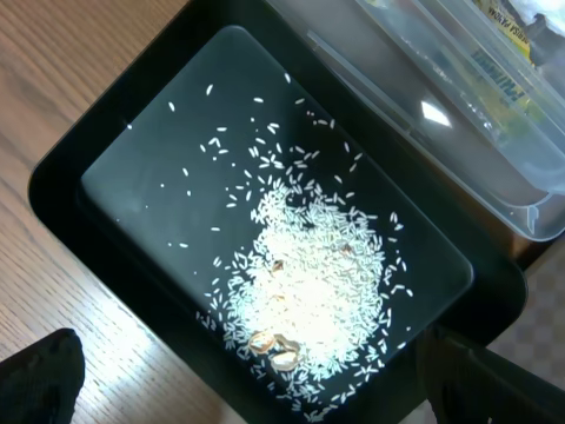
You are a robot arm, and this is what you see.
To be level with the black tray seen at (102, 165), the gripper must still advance 7.3 inches.
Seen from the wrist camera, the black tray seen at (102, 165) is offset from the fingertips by 4.0 inches to the left.
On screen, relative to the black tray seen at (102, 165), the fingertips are lower.
